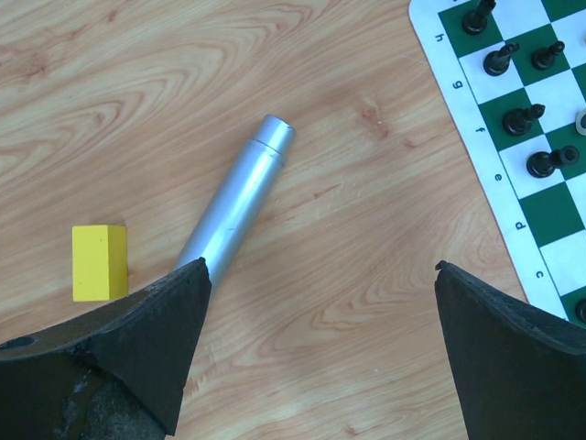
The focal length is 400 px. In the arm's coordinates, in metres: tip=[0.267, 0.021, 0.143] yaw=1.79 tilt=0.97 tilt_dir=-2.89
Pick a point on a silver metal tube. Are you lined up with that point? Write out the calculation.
Silver metal tube: at (228, 219)
Going straight down, the gripper lands at: (332, 263)
Gap right in the image ≈ -0.066 m
Gap up in the image ≈ 0.028 m
Image right, in the arm's axes = (cos(yaw), sin(yaw)) = (cos(1.79), sin(1.79)) = (-0.217, 0.976)
Image up, in the arm's axes = (-sin(yaw), cos(yaw)) = (-0.976, -0.217)
Move = gap right × image right + gap up × image up = -0.066 × (-0.217, 0.976) + 0.028 × (-0.976, -0.217) = (-0.013, -0.070) m
New position = tip + move = (0.267, 0.021) + (-0.013, -0.070) = (0.254, -0.049) m
Distance to move = √((-0.013)² + (-0.070)²) = 0.071 m
Lined up (within 0.02 m)? 0.071 ≥ 0.02, so no
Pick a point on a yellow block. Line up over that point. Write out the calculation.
Yellow block: at (101, 238)
Going straight down, the gripper lands at: (332, 263)
Gap right in the image ≈ -0.151 m
Gap up in the image ≈ 0.015 m
Image right, in the arm's axes = (cos(yaw), sin(yaw)) = (cos(1.79), sin(1.79)) = (-0.217, 0.976)
Image up, in the arm's axes = (-sin(yaw), cos(yaw)) = (-0.976, -0.217)
Move = gap right × image right + gap up × image up = -0.151 × (-0.217, 0.976) + 0.015 × (-0.976, -0.217) = (0.018, -0.151) m
New position = tip + move = (0.267, 0.021) + (0.018, -0.151) = (0.285, -0.130) m
Distance to move = √(0.018² + (-0.151)²) = 0.152 m
Lined up to begin with (within 0.02 m)? 0.152 ≥ 0.02, so no
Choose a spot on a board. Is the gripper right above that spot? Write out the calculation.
Board: at (576, 266)
Going straight down, the gripper lands at: (332, 263)
Gap right in the image ≈ 0.173 m
Gap up in the image ≈ -0.001 m
Image right, in the arm's axes = (cos(yaw), sin(yaw)) = (cos(1.79), sin(1.79)) = (-0.217, 0.976)
Image up, in the arm's axes = (-sin(yaw), cos(yaw)) = (-0.976, -0.217)
Move = gap right × image right + gap up × image up = 0.173 × (-0.217, 0.976) + (-0.001) × (-0.976, -0.217) = (-0.037, 0.169) m
New position = tip + move = (0.267, 0.021) + (-0.037, 0.169) = (0.230, 0.190) m
Distance to move = √((-0.037)² + 0.169²) = 0.173 m
Lined up (within 0.02 m)? 0.173 ≥ 0.02, so no
